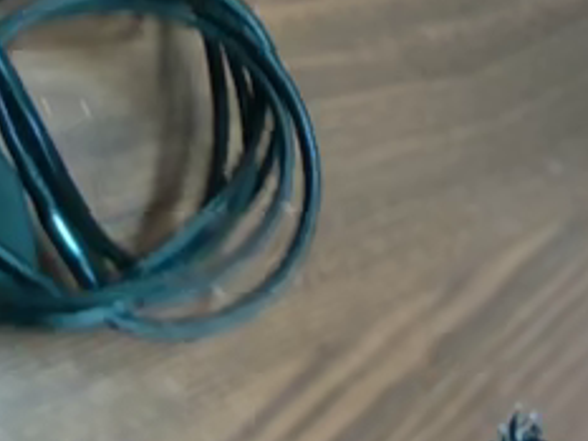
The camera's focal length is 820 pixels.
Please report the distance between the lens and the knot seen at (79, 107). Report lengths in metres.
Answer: 0.237 meters.
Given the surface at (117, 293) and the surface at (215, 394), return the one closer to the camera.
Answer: The surface at (117, 293).
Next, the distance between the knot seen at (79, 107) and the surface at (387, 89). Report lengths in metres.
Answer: 0.136 meters.
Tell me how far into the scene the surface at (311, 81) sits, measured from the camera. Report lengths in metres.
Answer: 0.304 meters.
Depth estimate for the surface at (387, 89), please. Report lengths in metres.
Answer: 0.330 meters.
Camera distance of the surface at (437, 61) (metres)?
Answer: 0.354 meters.
